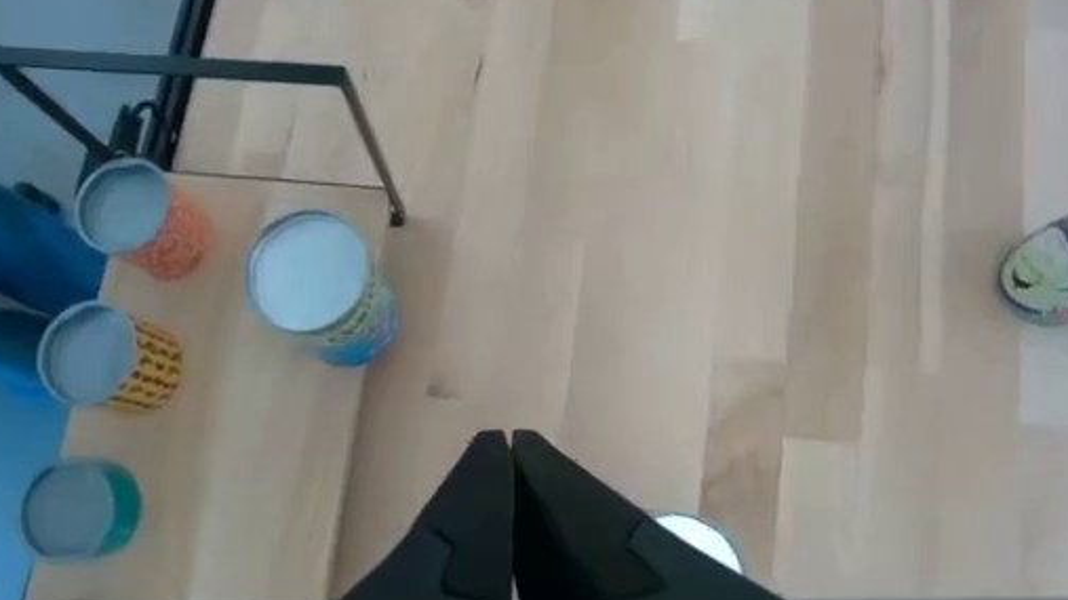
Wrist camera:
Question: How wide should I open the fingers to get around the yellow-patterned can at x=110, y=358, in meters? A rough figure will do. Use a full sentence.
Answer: The estimated width of the yellow-patterned can at x=110, y=358 is 0.06 m.

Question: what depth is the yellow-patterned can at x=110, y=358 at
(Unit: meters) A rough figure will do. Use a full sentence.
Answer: The estimated depth of the yellow-patterned can at x=110, y=358 from the camera is 0.41 m.

